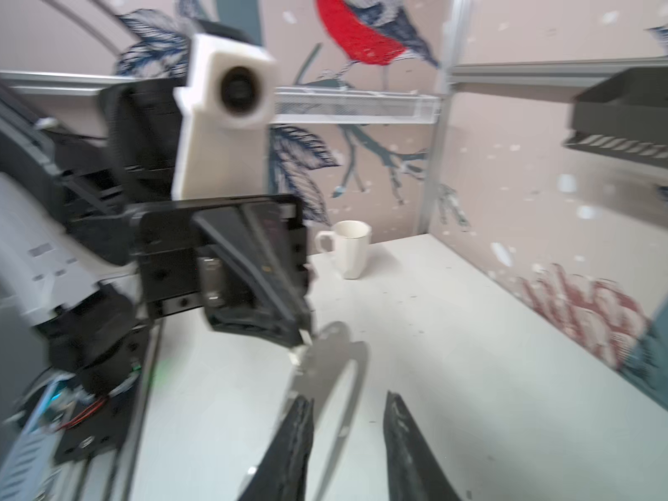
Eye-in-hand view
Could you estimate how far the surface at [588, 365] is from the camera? 46.2 cm
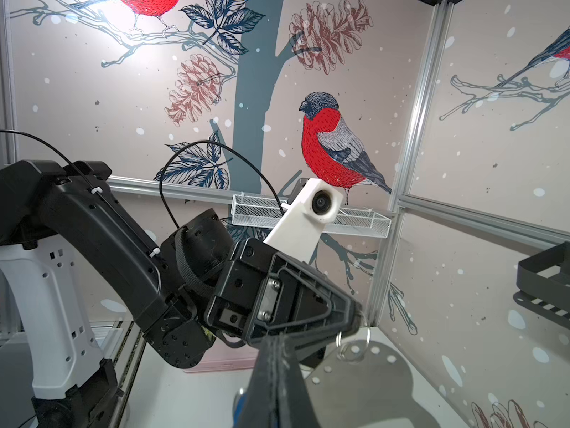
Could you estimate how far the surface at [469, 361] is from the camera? 59.3 cm
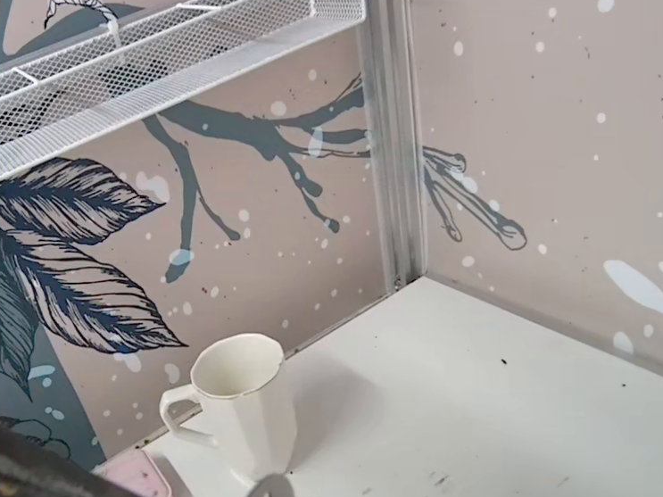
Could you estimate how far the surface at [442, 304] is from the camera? 75.0 cm
